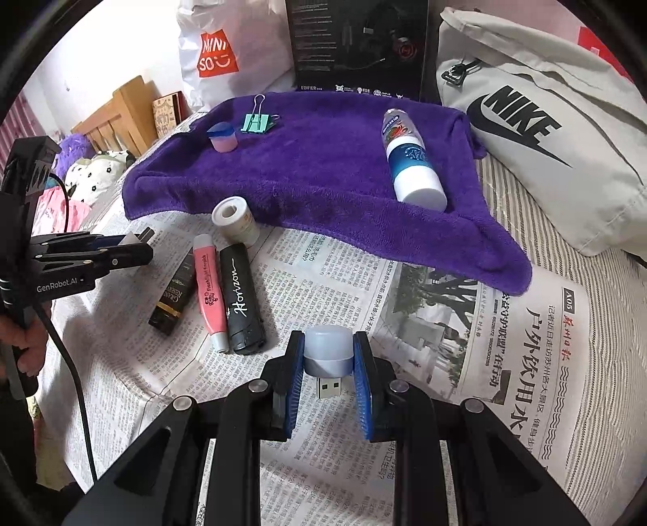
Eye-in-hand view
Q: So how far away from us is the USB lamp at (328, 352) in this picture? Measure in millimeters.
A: 102 mm
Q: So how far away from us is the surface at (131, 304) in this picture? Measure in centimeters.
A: 16.2 cm
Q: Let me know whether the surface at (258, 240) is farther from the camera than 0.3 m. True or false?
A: false
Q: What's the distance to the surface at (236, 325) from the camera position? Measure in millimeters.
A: 140 mm
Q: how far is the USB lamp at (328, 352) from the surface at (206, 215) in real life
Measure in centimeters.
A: 17.9 cm
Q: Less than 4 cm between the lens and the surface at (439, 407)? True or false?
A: false
